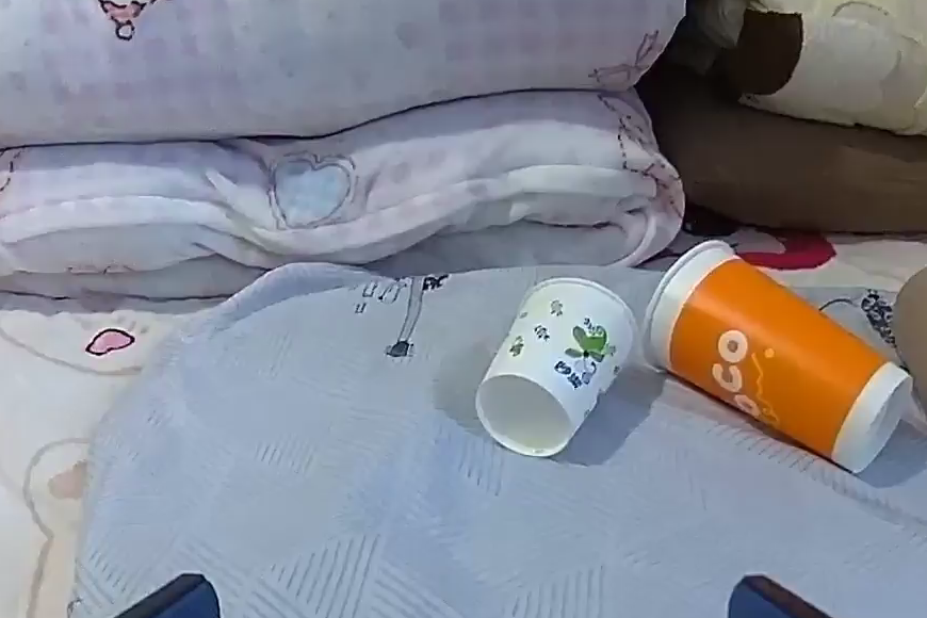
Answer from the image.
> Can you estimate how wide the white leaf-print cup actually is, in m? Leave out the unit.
0.055
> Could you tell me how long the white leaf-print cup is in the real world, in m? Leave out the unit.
0.099
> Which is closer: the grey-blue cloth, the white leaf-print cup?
grey-blue cloth
